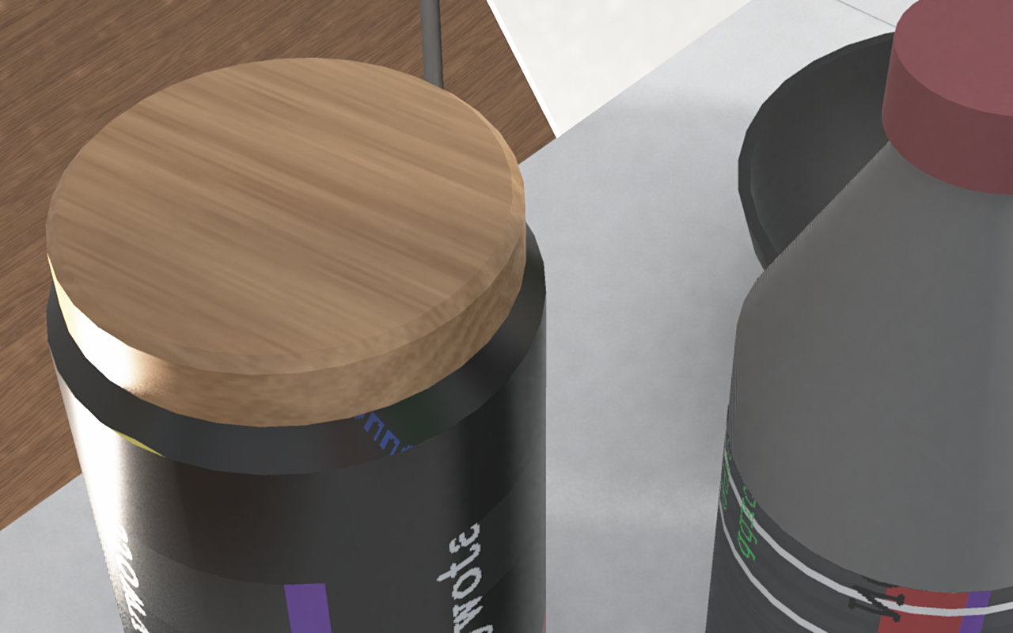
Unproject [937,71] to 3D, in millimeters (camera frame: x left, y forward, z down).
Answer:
(-56, 244, -32)

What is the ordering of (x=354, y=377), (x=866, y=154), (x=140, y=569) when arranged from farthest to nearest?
(x=866, y=154), (x=140, y=569), (x=354, y=377)

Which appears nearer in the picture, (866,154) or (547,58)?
(866,154)

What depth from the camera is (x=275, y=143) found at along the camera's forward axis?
0.299 meters

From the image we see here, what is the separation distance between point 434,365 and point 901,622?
0.082 metres

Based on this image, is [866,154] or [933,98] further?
[866,154]

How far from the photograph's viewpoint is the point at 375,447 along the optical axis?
27.7cm

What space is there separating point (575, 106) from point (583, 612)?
379 mm

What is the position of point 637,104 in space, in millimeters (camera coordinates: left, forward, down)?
(-39, 547, -62)

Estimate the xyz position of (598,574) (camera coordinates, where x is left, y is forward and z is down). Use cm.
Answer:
(-2.1, 42.3, 5.9)

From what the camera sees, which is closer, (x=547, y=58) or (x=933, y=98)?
(x=933, y=98)

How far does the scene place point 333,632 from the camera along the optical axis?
303mm

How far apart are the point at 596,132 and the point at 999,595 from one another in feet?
0.919

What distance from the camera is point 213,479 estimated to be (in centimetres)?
27.8

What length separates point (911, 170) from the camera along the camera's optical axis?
0.836 ft

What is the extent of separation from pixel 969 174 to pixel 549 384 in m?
0.230

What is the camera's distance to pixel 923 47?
248 mm

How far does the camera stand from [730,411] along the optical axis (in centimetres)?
29.8

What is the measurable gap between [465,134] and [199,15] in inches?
106.06

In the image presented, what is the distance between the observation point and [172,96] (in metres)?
0.309

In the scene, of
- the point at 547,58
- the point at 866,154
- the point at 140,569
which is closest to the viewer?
the point at 140,569

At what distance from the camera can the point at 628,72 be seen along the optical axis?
2.556 feet

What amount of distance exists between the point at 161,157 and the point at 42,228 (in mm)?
2337
